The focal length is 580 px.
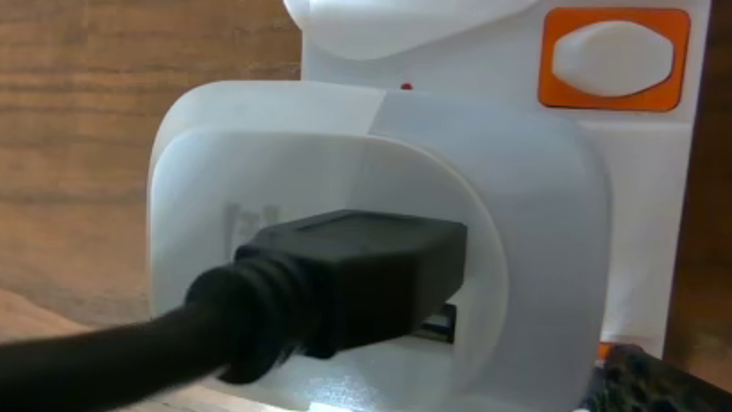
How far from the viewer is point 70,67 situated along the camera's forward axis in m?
0.159

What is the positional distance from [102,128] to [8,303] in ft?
0.244

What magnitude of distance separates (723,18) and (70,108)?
0.517 ft

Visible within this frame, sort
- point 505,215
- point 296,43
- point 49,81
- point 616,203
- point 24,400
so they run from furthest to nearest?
point 49,81 > point 296,43 > point 616,203 > point 505,215 > point 24,400

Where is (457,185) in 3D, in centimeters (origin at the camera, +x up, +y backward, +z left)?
(0.2, -7.0, -1.0)

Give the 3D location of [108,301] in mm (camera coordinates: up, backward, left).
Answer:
(-29, -166, 77)

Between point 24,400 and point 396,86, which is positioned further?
point 396,86

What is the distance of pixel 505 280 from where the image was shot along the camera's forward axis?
0.070 m

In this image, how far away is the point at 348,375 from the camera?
79 mm

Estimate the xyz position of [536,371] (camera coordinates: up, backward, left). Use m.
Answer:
(-0.020, -0.074, -0.020)

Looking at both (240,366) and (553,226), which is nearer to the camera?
(240,366)

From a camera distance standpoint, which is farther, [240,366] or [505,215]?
[505,215]

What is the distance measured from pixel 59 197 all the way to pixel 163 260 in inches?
3.96

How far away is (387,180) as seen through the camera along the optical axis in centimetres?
7.2

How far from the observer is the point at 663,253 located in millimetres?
102

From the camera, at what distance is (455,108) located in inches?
3.04

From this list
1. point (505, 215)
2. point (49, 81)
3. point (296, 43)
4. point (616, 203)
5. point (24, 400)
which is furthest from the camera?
point (49, 81)

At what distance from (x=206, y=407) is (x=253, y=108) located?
4.32 inches

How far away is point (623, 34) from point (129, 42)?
4.71 inches

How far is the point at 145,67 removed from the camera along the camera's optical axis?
15.1cm

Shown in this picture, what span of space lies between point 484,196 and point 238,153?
3.3 cm

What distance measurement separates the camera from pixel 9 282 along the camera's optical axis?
17.9 centimetres

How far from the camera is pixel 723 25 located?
11.2 centimetres
